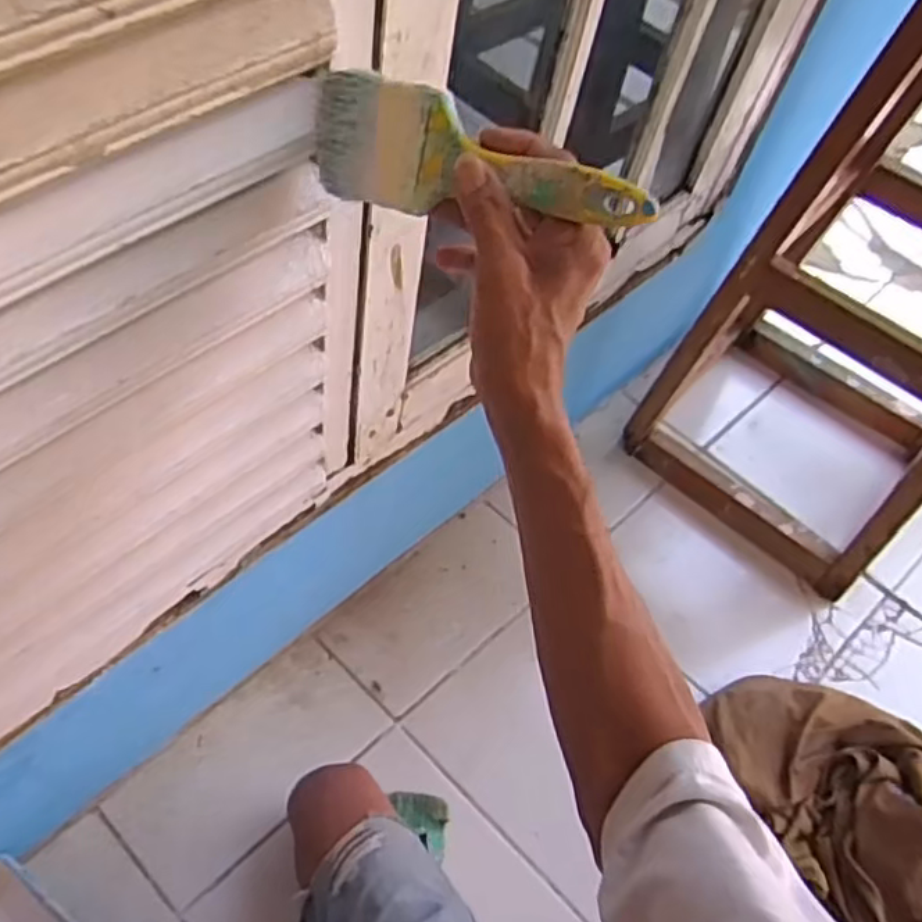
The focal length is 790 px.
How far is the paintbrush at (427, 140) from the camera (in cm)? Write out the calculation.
Edge pixels: (313, 127), (657, 206)
Real size across the view ~ 18.5 cm
Size in pixels = sqrt((657 - 313)**2 + (206 - 127)**2) = 353 px
Depth = focal length * real size / size in pixels = 790 * 18.5 / 353 = 41.4 cm
